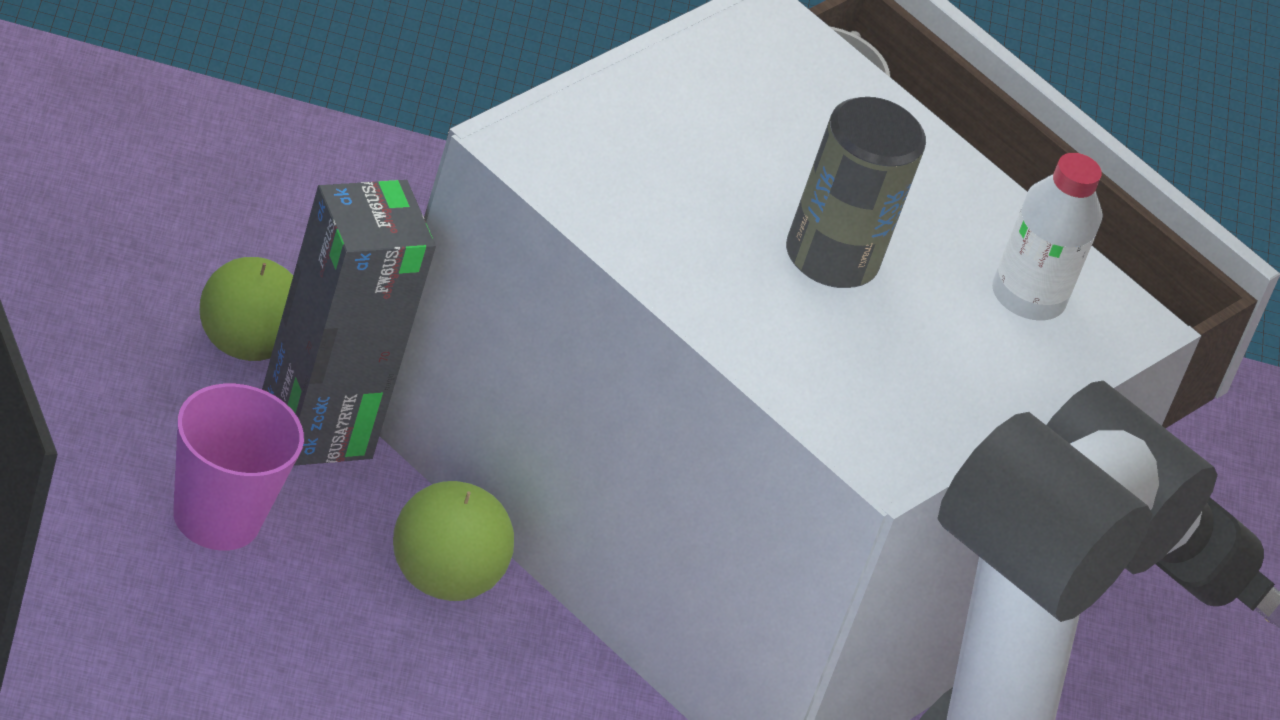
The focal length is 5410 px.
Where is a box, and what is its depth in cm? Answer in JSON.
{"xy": [350, 315], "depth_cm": 370.1}
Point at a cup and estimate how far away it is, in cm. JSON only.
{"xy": [231, 462], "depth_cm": 375.0}
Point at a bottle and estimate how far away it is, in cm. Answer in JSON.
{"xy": [1050, 240], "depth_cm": 361.6}
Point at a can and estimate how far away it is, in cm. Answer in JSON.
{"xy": [855, 192], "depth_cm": 357.6}
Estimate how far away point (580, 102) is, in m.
3.712
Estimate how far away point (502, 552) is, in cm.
370.7
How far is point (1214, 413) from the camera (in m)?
4.072
